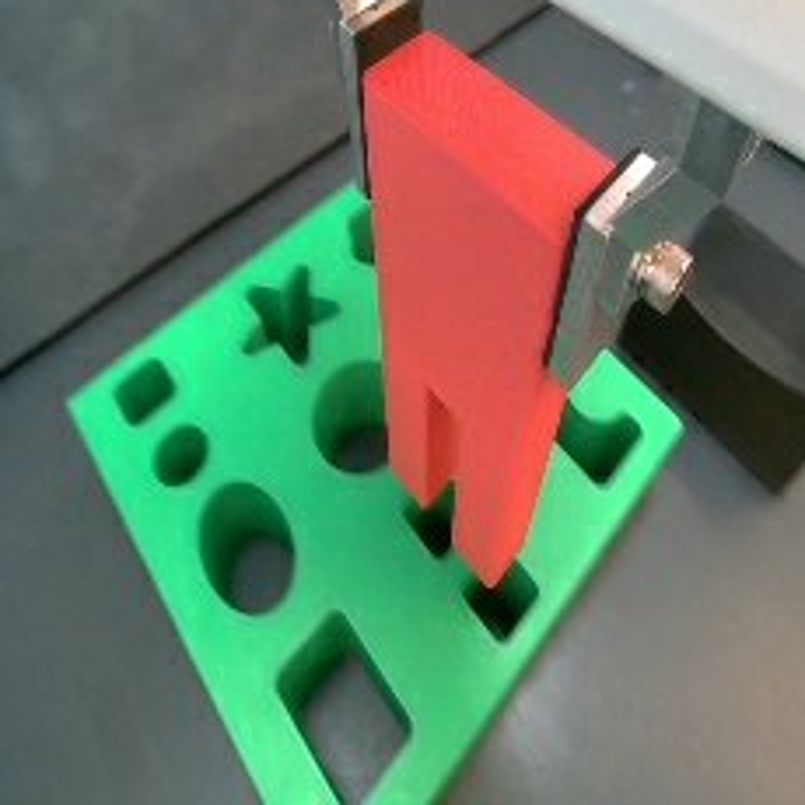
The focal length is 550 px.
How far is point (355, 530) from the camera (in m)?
0.258
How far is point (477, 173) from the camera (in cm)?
11.9
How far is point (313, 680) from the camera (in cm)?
26.7
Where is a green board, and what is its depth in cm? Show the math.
Pixel: (250, 421)
Opposite edges: (124, 361), (536, 645)
Size in pixels = sqrt((536 - 124)^2 + (645 - 361)^2) = 500 px
Real size ≈ 24.1 cm
Depth = focal length * real size / size in pixels = 550 * 24.1 / 500 = 26.5 cm
